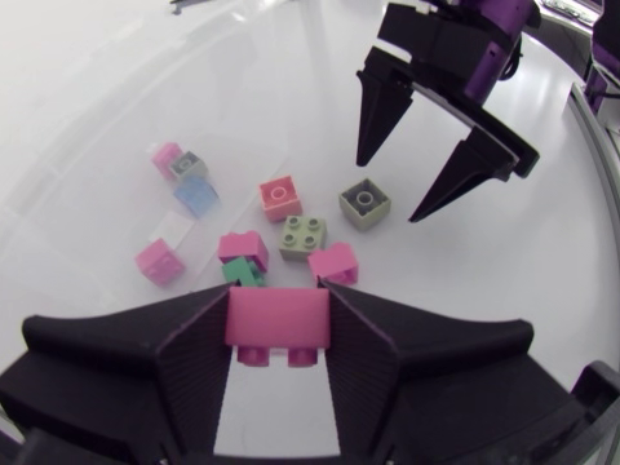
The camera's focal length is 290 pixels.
| the blue brick located at 193,199 camera range (inches) | 11.4 |
| the green brick located at 305,230 width across (inches) | 1.3 |
| the green brick located at 305,230 z distance from camera (inches) | 9.0 |
